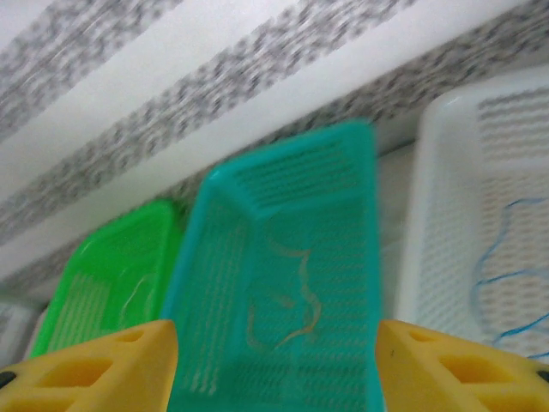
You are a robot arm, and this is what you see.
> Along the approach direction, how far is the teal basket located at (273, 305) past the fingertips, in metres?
0.279 m
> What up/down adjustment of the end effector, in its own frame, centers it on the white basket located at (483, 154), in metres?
0.033 m down
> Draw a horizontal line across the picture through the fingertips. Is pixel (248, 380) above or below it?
below
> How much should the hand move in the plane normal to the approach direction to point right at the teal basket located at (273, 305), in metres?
0.001 m left; 0.236 m down
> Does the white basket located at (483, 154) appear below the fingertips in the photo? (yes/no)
no
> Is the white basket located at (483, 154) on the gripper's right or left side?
right
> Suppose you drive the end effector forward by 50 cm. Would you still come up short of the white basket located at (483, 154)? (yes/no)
no
